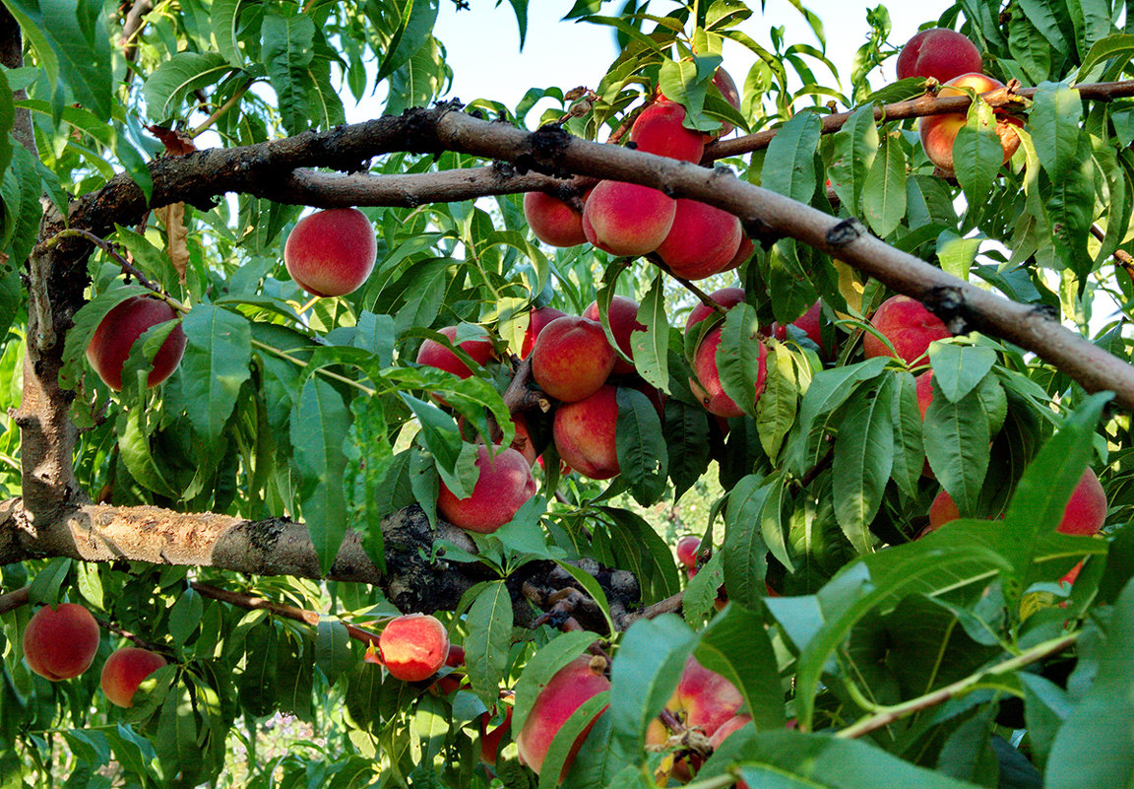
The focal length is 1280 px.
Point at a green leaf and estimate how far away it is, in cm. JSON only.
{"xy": [322, 466], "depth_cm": 92.3}
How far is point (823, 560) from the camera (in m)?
1.23
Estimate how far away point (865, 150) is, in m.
1.21
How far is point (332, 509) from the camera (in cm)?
90.9
